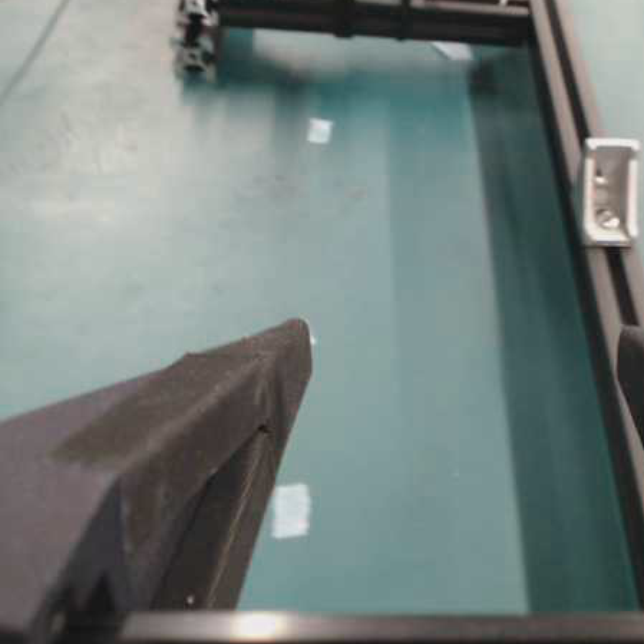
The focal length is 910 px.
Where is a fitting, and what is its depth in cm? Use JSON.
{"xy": [610, 191], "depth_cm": 33.8}
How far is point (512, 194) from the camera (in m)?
0.398
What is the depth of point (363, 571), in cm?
27.0
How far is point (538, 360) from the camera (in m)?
0.334
